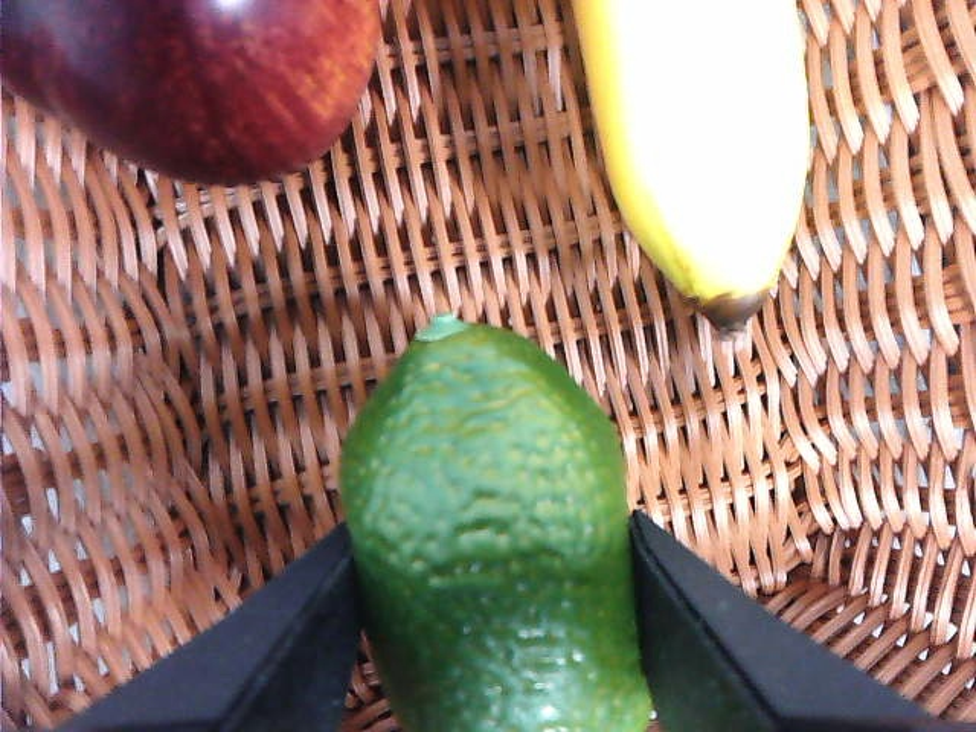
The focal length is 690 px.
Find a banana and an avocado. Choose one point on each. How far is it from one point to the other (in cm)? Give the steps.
Banana: at (694, 138), depth ≈ 12.2 cm
Avocado: at (493, 532), depth ≈ 8.8 cm
Offset in the image plane ≈ 7.1 cm
Depth offset = 12.2 - 8.8 = 3.4 cm
Straight-line distance = √(offset in the image plane² + depth offset²) = √(7.1² + 3.4²) = 7.9 cm
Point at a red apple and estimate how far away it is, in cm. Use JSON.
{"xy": [191, 75], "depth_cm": 10.1}
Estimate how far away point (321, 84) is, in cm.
11.2
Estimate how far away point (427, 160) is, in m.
0.157
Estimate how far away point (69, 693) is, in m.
0.115
